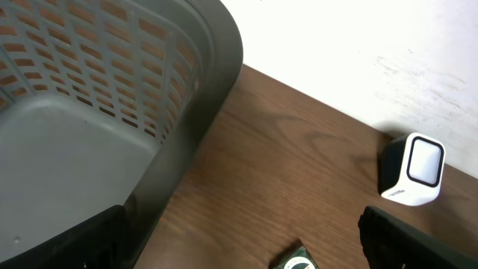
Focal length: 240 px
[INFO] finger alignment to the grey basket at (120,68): left: 13 cm / up: 2 cm
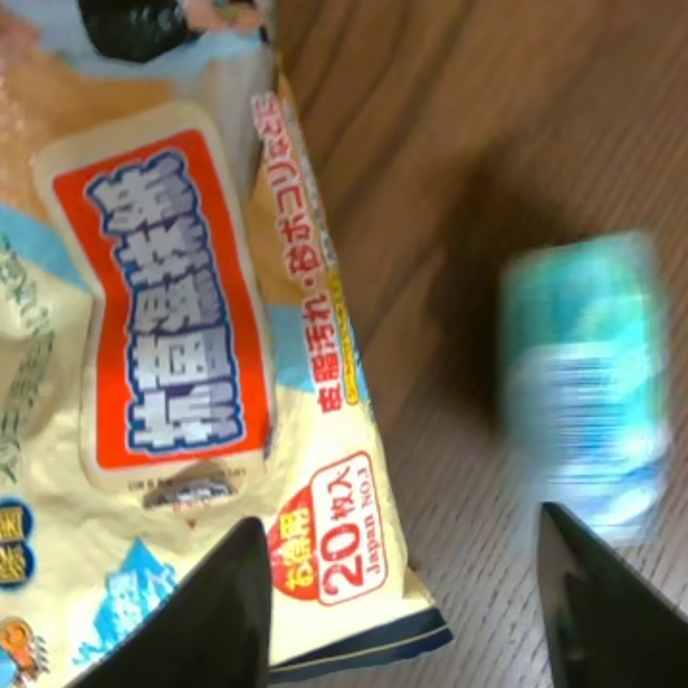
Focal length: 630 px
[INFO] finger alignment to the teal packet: right: 5 cm / up: 1 cm
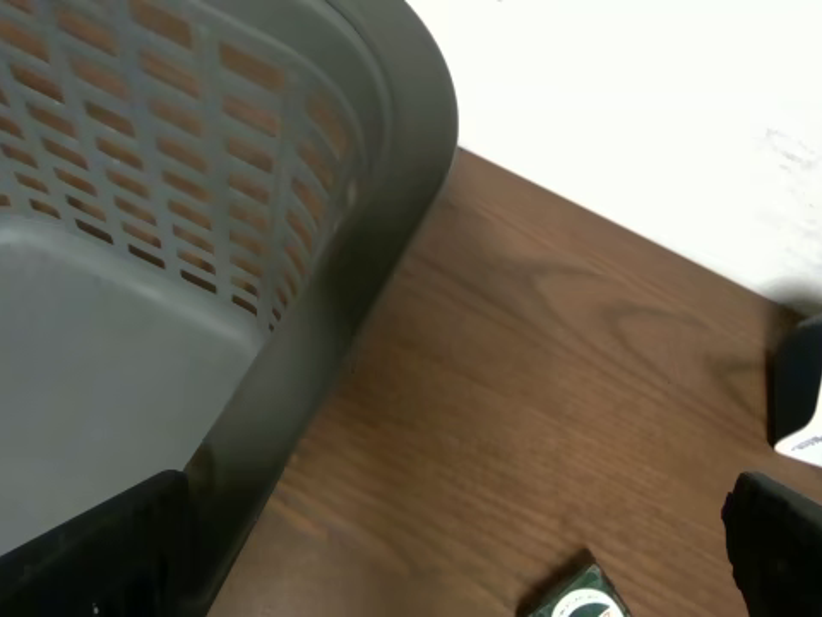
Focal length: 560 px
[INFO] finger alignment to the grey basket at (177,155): left: 13 cm / up: 2 cm
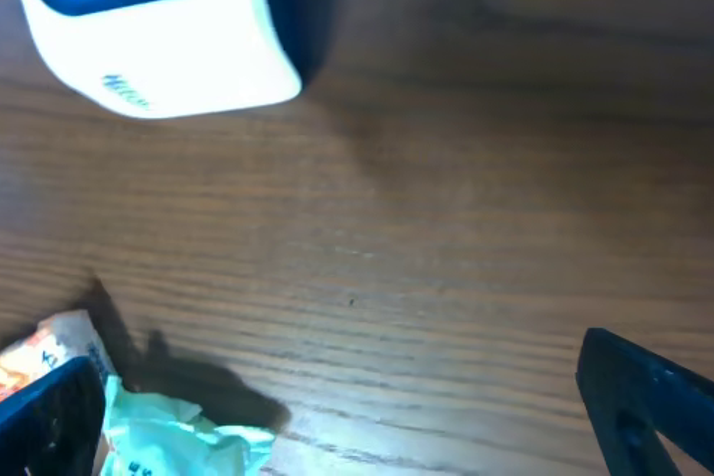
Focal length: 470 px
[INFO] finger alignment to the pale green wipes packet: left: 6 cm / down: 9 cm
